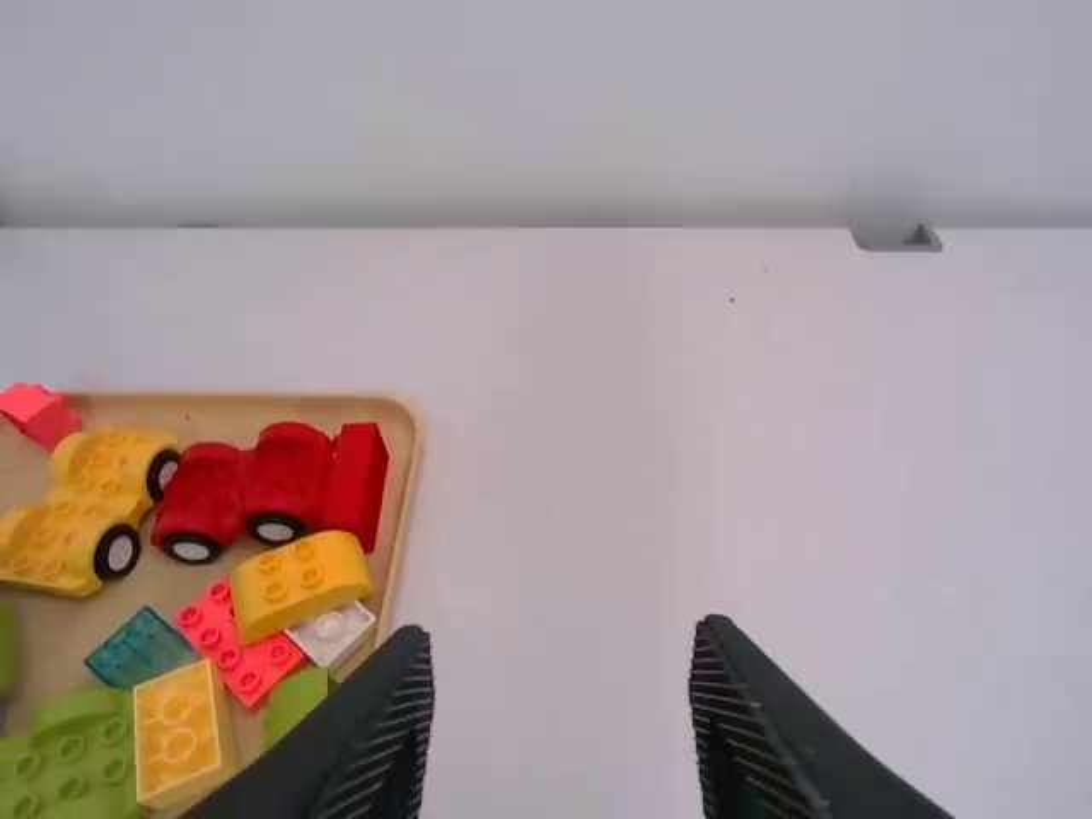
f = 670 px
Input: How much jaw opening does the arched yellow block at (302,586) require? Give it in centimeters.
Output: around 3.5 cm
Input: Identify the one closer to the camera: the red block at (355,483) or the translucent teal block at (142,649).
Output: the translucent teal block
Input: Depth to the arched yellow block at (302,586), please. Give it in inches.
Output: around 11.8 in
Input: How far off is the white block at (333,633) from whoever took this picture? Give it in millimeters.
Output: around 309 mm
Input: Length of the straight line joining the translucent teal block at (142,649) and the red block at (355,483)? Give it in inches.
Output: around 4.6 in
